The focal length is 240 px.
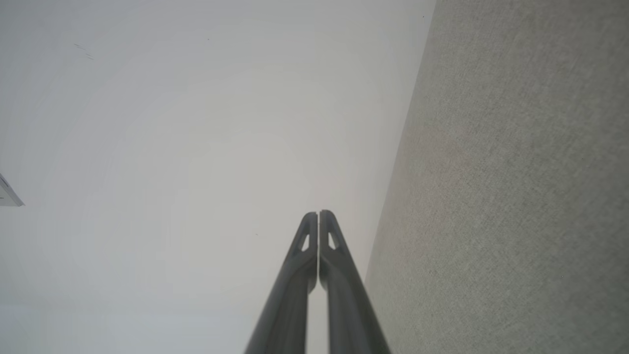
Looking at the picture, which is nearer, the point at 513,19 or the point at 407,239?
the point at 513,19

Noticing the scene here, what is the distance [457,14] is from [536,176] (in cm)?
19.2

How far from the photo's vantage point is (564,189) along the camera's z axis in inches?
5.04

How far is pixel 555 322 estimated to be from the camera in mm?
131

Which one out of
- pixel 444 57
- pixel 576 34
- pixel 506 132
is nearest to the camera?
pixel 576 34

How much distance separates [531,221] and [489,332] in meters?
0.098

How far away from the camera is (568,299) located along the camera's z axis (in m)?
0.124

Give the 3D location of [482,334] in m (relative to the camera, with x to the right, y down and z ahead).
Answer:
(0.137, 0.128, 0.187)

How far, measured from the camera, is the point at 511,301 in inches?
6.35

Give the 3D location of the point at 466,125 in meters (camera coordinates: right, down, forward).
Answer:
(0.139, -0.045, 0.217)

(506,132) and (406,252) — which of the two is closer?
(506,132)

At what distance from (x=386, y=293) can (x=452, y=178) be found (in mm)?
286

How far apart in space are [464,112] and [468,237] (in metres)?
0.114

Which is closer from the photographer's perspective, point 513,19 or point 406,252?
point 513,19

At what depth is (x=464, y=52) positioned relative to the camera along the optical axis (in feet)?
0.735

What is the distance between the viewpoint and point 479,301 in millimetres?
192

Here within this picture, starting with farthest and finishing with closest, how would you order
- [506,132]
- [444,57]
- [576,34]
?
[444,57]
[506,132]
[576,34]

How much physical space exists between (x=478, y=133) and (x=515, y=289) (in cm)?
12.0

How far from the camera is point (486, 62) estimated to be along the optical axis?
0.630 feet

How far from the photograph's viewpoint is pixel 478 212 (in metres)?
0.196

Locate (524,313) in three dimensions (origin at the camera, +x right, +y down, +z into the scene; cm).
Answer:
(13.9, 9.1, 15.2)

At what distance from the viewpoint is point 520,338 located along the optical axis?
153 millimetres

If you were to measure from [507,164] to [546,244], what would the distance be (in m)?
0.057
